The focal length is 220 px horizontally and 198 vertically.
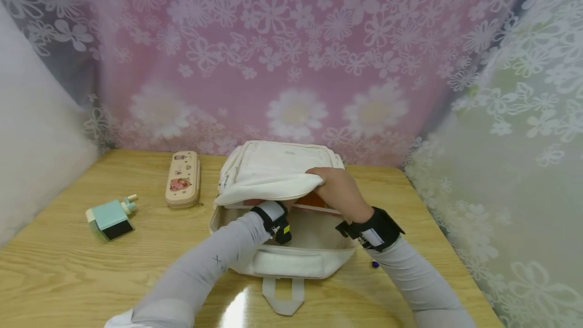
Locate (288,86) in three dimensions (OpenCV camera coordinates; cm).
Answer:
(0.3, -22.8, 58.4)

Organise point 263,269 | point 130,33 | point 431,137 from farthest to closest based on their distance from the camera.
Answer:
point 431,137
point 130,33
point 263,269

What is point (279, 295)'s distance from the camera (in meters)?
0.428

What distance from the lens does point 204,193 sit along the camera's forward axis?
2.026 ft

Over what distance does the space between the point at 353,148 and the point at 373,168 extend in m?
0.123

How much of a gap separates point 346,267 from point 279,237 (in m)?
0.173

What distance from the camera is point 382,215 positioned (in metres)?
0.341

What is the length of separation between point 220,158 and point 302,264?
46.2 centimetres

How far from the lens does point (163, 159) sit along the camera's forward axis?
699mm

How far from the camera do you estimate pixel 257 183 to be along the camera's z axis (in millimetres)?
377

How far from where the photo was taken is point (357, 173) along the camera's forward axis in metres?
0.761

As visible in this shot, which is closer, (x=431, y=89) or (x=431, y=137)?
(x=431, y=89)

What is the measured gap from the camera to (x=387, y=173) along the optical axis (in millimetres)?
778

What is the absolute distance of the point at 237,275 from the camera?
17.55 inches

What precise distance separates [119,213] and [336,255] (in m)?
0.473

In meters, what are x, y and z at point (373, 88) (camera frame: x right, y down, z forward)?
(0.231, -0.225, 0.586)

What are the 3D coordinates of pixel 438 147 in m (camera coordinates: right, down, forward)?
(0.437, -0.055, 0.634)

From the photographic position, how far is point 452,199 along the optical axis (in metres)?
0.573

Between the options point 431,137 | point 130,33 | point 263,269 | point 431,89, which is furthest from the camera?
point 431,137

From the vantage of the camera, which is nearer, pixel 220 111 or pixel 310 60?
pixel 310 60

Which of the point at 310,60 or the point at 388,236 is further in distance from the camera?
the point at 310,60

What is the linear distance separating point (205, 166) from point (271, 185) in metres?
0.394

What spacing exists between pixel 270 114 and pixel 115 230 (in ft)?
1.596
